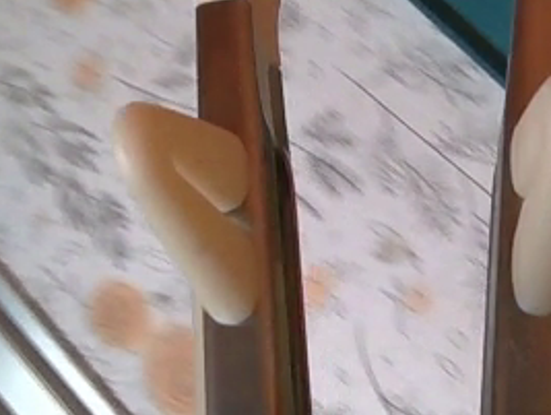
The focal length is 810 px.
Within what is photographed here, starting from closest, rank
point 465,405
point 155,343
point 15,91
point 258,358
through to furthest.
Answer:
point 258,358 → point 465,405 → point 155,343 → point 15,91

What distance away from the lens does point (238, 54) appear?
0.311ft

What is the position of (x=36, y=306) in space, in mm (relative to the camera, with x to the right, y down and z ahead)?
(-104, 44, 368)

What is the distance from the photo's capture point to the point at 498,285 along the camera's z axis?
0.080 m

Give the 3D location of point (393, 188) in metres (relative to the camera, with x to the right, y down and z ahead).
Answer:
(0.045, -0.007, 0.305)

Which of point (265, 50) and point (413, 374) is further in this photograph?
point (413, 374)

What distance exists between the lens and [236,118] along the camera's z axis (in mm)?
92

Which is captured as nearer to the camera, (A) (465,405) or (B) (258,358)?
(B) (258,358)

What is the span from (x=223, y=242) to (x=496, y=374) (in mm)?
31

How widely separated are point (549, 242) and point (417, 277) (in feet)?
0.743

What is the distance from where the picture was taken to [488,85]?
29.1cm

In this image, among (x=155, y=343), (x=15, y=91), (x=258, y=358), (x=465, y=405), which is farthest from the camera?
(x=15, y=91)

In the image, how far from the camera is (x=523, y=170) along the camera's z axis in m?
0.079

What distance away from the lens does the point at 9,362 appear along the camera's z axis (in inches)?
14.59

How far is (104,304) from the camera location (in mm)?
355

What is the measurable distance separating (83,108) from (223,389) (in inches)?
11.64

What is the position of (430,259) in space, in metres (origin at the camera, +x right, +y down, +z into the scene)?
(0.059, 0.019, 0.298)

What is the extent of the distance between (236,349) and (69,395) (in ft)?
0.971

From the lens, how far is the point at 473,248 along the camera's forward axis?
292mm

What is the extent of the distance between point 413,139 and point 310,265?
64 millimetres

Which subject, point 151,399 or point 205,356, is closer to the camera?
point 205,356

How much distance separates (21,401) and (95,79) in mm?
145

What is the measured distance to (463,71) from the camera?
29.4 centimetres
